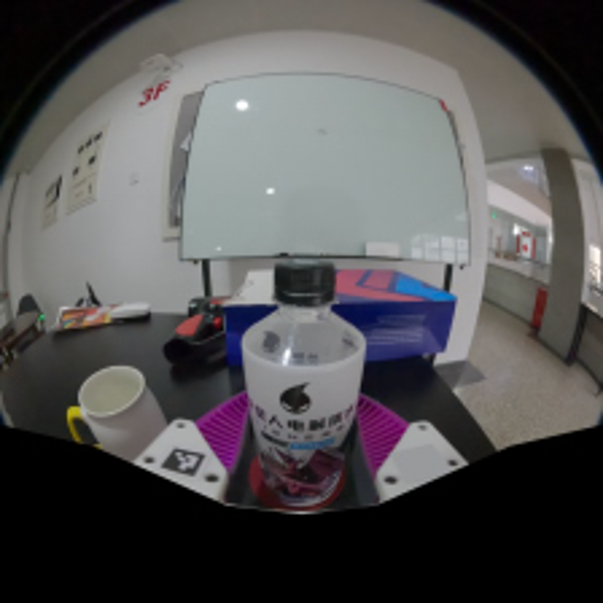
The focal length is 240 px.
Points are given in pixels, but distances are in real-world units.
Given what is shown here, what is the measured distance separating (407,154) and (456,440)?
987 millimetres

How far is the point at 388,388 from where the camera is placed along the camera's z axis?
30.2cm

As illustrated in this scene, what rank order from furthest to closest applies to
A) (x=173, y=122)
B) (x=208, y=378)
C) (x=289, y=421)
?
(x=173, y=122), (x=208, y=378), (x=289, y=421)

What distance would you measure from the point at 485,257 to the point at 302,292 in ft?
5.920

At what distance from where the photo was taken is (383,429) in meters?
0.102

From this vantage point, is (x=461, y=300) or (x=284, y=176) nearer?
(x=284, y=176)

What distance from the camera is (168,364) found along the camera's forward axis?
0.339 metres

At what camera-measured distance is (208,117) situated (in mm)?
711

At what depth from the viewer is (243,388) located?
0.302 metres

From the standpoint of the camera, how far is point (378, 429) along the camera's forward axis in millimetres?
104

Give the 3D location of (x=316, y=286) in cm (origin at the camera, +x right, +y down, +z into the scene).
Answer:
(0.6, -0.6, 10.2)

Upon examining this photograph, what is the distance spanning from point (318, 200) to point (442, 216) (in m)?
0.525

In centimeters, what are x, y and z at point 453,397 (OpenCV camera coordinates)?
(21.8, 13.9, 26.5)

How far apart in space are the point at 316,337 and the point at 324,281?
0.082 feet

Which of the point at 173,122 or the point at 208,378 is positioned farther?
the point at 173,122

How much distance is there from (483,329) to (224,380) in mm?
3040

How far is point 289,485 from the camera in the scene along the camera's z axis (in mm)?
119

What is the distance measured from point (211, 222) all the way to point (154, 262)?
739 millimetres

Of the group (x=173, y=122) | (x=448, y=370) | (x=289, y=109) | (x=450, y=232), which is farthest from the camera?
(x=448, y=370)

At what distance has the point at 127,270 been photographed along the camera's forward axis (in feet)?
4.117

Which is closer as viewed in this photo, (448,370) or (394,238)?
(394,238)

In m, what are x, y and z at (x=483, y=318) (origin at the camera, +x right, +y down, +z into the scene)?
(2.556, 0.258, 2.575)

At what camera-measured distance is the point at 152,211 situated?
1153 millimetres
